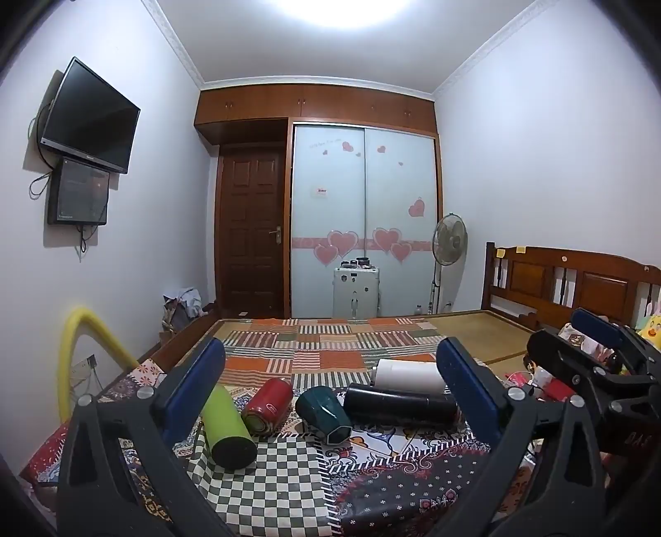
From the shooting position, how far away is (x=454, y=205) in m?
2.223

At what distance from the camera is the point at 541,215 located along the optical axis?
1.140m

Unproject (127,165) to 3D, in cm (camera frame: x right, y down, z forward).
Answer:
(-122.3, -60.2, 107.1)

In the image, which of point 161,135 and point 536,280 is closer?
point 536,280

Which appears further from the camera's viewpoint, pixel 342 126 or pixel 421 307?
pixel 421 307

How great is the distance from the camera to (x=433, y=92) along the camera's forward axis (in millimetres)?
2205

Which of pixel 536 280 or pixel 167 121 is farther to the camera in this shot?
pixel 167 121

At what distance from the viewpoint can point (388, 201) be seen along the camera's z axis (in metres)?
2.400

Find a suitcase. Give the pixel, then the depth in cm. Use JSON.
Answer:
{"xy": [356, 291], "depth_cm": 204.7}

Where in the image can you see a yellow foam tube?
(66, 351)

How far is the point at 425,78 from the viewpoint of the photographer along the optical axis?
6.437ft

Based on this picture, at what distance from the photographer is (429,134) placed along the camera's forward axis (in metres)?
2.344

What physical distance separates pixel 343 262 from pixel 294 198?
30.52 inches

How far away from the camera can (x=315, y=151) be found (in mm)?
2298

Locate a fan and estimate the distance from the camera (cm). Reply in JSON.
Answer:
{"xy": [450, 244], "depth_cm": 193.2}

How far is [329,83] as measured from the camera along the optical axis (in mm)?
2167

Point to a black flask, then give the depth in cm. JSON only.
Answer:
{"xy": [400, 405], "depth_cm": 35.4}

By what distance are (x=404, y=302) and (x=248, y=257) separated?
6.004 feet

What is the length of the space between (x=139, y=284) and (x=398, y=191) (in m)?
2.407

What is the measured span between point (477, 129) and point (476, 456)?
2277 millimetres

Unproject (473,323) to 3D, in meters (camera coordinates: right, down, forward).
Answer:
(0.921, 0.374, 1.433)
